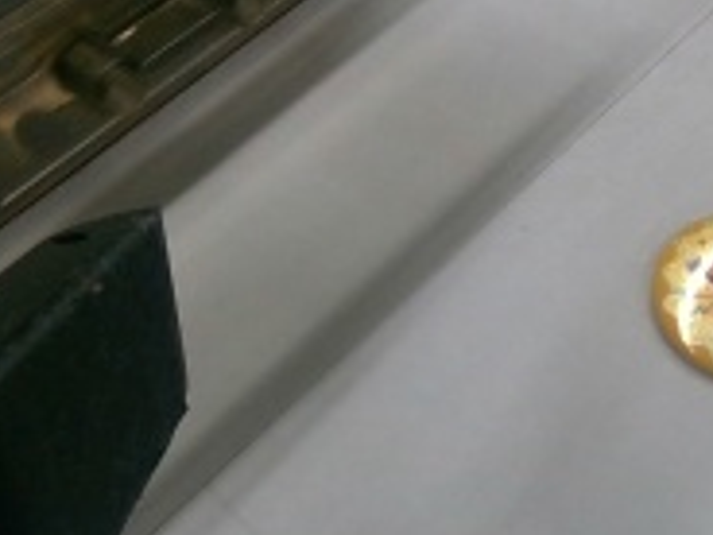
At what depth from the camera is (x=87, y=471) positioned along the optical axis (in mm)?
82

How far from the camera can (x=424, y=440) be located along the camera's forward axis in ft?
0.580

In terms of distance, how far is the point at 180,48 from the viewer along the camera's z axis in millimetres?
138

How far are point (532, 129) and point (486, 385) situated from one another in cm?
7.7

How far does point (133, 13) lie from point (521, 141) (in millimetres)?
113

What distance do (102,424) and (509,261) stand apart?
131mm

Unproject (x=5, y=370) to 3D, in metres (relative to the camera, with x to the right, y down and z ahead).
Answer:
(-0.028, 0.008, 0.072)

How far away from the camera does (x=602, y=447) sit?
16.8cm

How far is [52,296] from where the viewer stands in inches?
3.20

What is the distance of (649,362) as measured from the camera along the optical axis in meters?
0.177

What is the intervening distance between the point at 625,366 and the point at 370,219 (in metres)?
0.074

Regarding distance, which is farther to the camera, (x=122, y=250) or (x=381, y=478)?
(x=381, y=478)

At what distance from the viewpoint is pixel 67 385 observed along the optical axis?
0.080m

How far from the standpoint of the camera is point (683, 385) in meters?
0.172

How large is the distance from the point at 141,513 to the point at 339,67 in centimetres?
13.5

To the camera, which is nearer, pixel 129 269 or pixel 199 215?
pixel 129 269

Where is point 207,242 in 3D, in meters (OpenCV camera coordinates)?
(-0.037, -0.006, 0.220)

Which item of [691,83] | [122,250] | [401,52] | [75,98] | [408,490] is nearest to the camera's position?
[122,250]

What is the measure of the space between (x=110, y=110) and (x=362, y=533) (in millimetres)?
92

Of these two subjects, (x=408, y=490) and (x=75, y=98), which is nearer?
(x=75, y=98)

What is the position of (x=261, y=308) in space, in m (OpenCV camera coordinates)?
(-0.022, 0.010, 0.205)

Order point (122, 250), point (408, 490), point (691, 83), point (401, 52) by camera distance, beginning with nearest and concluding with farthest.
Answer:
point (122, 250) < point (408, 490) < point (691, 83) < point (401, 52)

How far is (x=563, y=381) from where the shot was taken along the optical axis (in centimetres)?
17.8
